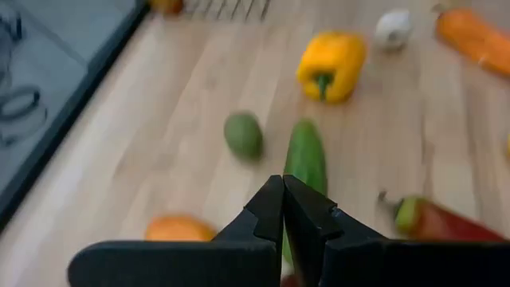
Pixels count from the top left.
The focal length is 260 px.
offset from gripper axis to the orange fruit at <170, 227> (centimetres)	9.0 left and 9.6 down
offset from gripper axis to the yellow pepper at <333, 56> (centimetres)	7.6 right and 5.2 up
the yellow pepper at <333, 56> along-axis offset from fingertips (centimetres)	21.3
remaining fingertip advance to the orange fruit at <170, 227> (centimetres)	10.1
